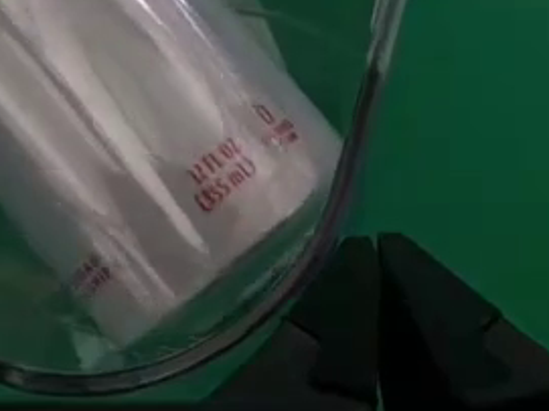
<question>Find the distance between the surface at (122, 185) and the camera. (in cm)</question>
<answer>Somewhere near 12.2 cm.</answer>
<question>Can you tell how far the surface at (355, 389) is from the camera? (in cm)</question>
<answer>About 6.2 cm.</answer>
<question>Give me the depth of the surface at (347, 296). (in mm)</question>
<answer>Around 81 mm.</answer>
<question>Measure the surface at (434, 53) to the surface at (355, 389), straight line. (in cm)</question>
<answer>16.1 cm</answer>
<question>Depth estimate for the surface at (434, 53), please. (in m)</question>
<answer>I'd estimate 0.203 m.</answer>
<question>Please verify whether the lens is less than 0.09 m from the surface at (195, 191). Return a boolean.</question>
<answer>False</answer>
